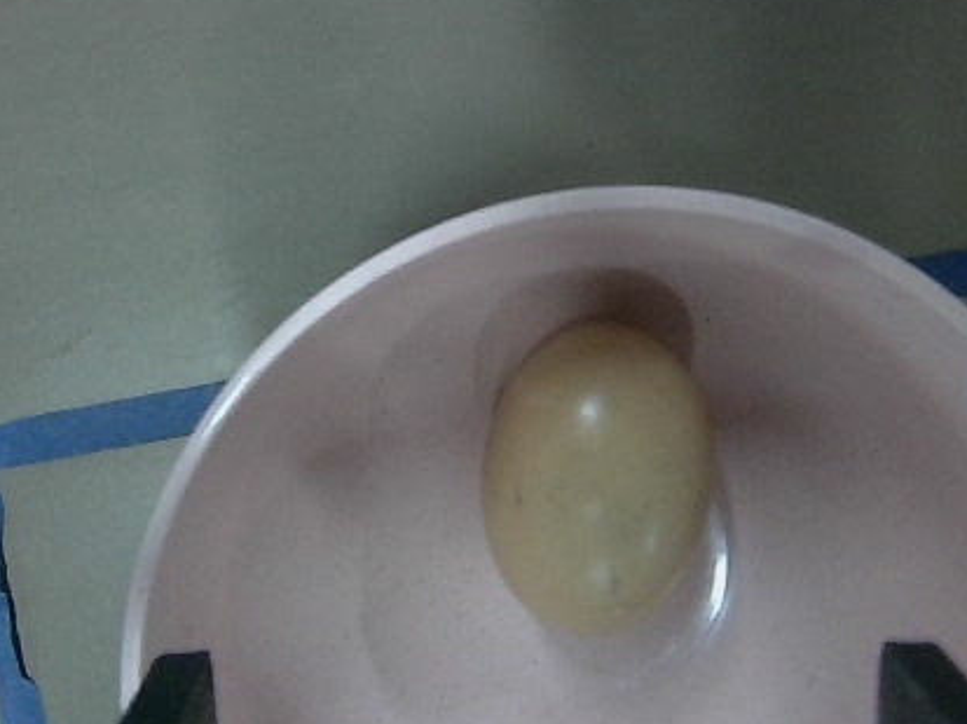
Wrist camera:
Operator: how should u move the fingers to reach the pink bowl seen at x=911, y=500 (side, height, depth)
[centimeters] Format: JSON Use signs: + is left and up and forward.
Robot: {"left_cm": -6.7, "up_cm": 1.7, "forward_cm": 3.0}
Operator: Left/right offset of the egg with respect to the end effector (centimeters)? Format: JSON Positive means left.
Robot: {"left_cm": -1.3}
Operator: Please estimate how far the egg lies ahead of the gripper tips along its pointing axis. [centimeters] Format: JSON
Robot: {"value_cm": 3.3}
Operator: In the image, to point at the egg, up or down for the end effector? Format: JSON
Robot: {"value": "up"}
